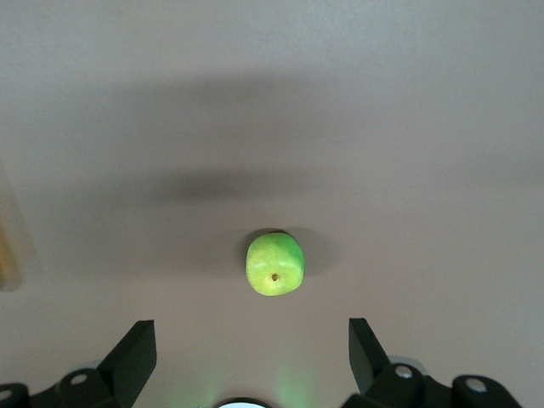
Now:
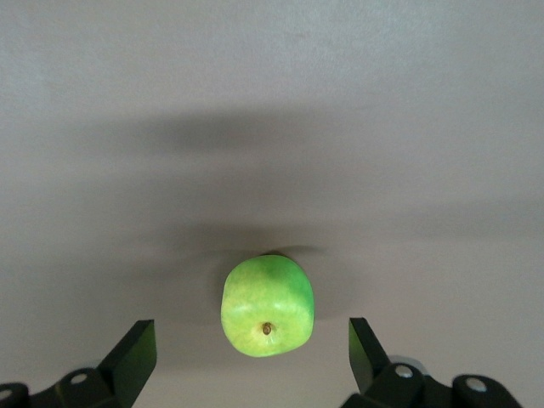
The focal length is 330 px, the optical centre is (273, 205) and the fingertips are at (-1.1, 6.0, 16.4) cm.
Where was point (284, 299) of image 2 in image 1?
[286, 259]
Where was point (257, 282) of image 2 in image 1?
[270, 249]
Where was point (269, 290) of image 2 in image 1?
[277, 254]
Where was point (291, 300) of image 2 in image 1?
[290, 260]
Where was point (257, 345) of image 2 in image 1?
[268, 287]
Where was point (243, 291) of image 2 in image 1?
[261, 254]
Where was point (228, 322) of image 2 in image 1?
[251, 273]
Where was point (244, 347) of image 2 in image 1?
[260, 288]
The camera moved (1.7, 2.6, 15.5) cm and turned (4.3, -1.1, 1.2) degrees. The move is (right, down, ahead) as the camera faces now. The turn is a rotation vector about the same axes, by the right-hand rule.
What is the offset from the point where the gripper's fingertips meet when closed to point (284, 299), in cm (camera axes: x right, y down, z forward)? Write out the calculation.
Match in image 1: (286, 259)
Lens distortion: small, but the shift is too small to rely on once the turn is undone
Depth ~ 24.7 cm
Right of the camera = (x - centre x) * depth / focal length = (284 - 273) * 24.7 / 330 = 0.8 cm
Down from the camera = (y - centre y) * depth / focal length = (299 - 205) * 24.7 / 330 = 7.0 cm
From the fingertips = (right, down, depth) - fingertips = (0.8, 7.0, 24.7) - (-1.1, 6.0, 16.4) = (1.9, 1.0, 8.3) cm
If I closed now, would that point be between the fingertips? no
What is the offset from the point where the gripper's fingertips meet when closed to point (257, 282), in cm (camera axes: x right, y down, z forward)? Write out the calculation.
Match in image 1: (270, 249)
Lens distortion: small, but the shift is too small to rely on once the turn is undone
Depth ~ 25.2 cm
Right of the camera = (x - centre x) * depth / focal length = (257 - 273) * 25.2 / 330 = -1.2 cm
Down from the camera = (y - centre y) * depth / focal length = (282 - 205) * 25.2 / 330 = 5.9 cm
From the fingertips = (right, down, depth) - fingertips = (-1.2, 5.9, 25.2) - (-1.1, 6.0, 16.4) = (-0.1, -0.1, 8.8) cm
If I closed now, would that point be between the fingertips? no
